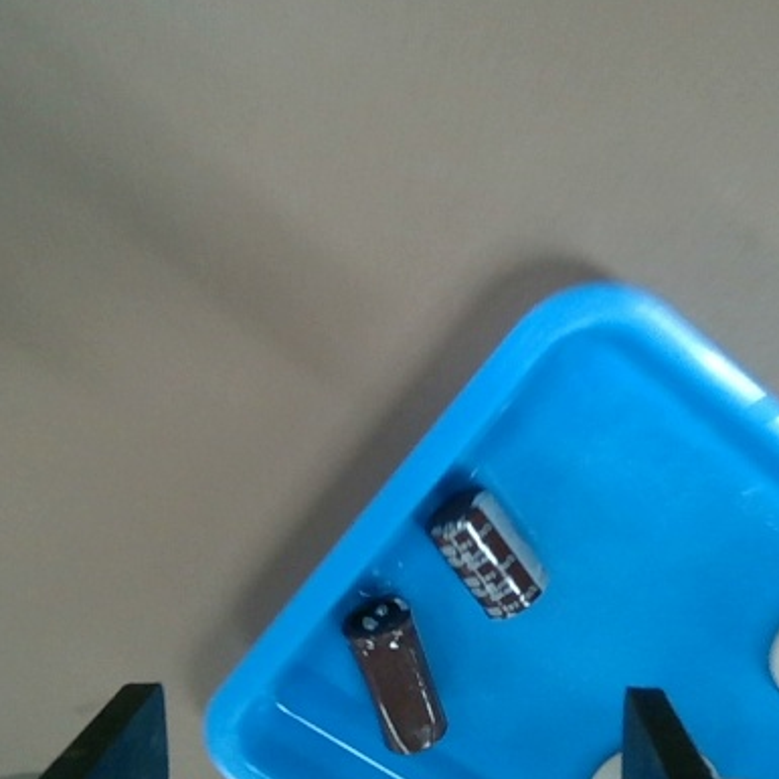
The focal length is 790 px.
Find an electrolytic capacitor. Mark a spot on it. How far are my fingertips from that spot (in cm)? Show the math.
Where the fingertips would meet: pixel (394, 730), depth ~ 16.4 cm
Electrolytic capacitor: pixel (381, 632), depth ~ 31.9 cm
Ahead = object depth - fingertip depth = 31.9 - 16.4 = 15.5 cm
Right of the fingertips ~ -1.5 cm
Down from the fingertips ~ 1.9 cm
Straight-line distance = sqrt(ahead**2 + right**2 + down**2) = sqrt(15.5**2 + (-1.5)**2 + 1.9**2) = 15.7 cm
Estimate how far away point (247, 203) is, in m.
0.288
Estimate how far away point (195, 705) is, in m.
0.361
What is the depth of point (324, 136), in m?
0.282
